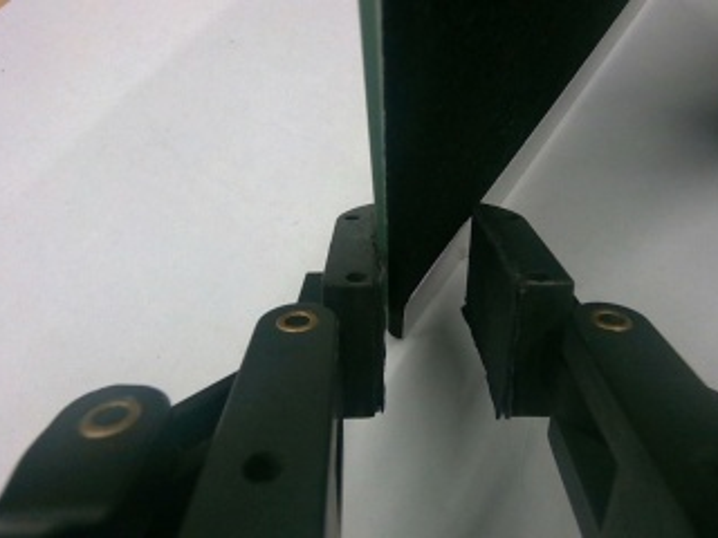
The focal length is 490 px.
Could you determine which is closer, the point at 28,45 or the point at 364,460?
the point at 364,460

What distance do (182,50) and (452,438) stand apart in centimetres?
19.6

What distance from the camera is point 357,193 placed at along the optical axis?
0.151 m

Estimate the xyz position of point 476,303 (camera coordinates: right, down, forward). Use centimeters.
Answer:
(2.4, 0.7, 9.9)

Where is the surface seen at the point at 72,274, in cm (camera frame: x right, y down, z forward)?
(-9.2, 0.2, 16.5)

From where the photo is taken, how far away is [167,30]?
227 millimetres

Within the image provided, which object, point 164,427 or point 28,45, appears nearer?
point 164,427

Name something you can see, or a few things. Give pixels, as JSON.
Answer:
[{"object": "panel", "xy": [472, 101]}]

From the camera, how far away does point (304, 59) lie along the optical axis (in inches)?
7.53

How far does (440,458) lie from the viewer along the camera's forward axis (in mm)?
107

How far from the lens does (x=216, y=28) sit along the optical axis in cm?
21.8

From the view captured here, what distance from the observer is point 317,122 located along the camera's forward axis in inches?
6.75

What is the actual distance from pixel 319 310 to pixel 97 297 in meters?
0.109

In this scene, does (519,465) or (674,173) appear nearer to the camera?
(519,465)

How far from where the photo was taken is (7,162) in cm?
20.6

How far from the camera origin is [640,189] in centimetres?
12.6

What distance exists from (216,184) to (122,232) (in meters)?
0.035

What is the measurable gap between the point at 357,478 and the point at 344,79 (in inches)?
5.35
